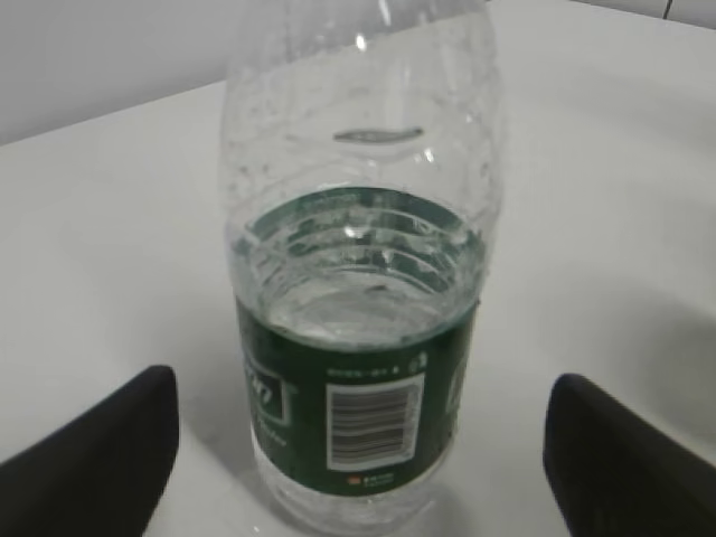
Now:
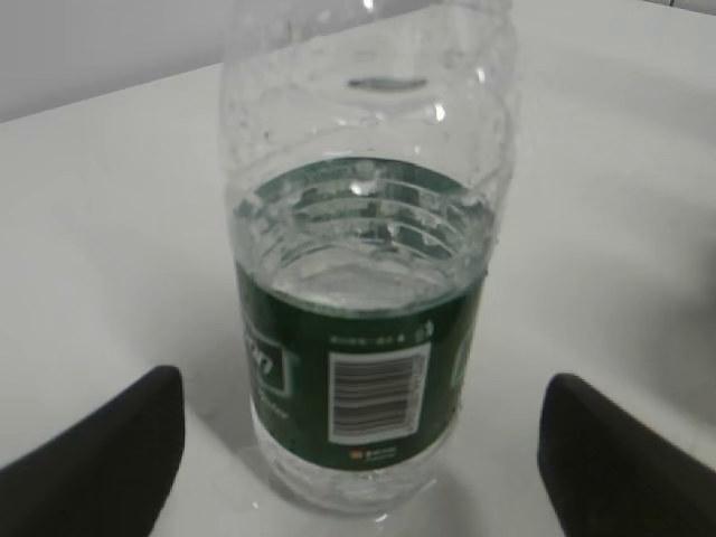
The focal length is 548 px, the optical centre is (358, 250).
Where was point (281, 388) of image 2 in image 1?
[280, 417]
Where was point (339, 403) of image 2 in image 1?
[337, 432]
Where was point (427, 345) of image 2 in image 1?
[422, 375]
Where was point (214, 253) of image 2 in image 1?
[213, 274]
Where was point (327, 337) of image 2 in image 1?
[324, 369]
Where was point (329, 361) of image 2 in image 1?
[326, 393]
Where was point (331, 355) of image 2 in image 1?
[328, 386]
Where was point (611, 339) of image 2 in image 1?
[605, 356]
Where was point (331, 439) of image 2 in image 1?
[330, 466]
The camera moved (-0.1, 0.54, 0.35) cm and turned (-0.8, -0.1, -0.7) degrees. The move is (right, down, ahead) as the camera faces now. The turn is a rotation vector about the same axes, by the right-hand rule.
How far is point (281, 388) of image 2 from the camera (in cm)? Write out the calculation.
Same point in image 1: (280, 417)
Lens distortion: small
Corrected for the turn = (280, 417) rotated by (0.8, 0.1, 0.7) degrees = (279, 408)
Disparity in y = 408 - 388 = 20 px
Pixels from centre = 408 - 250 = 158 px
Depth = (focal length * move down - pixels from centre * move ahead) / disparity = (548 * 0.54 - 158 * 0.35) / 20 = (295.92 - 55.3) / 20 = 240.62 / 20 = 12.0 cm
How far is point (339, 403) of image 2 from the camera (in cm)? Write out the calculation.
Same point in image 1: (337, 432)
Lens distortion: small
Corrected for the turn = (337, 432) rotated by (0.8, 0.1, 0.7) degrees = (336, 423)
Disparity in y = 423 - 403 = 20 px
Pixels from centre = 423 - 250 = 173 px
Depth = (focal length * move down - pixels from centre * move ahead) / disparity = (548 * 0.54 - 173 * 0.35) / 20 = (295.92 - 60.55) / 20 = 235.37 / 20 = 11.8 cm
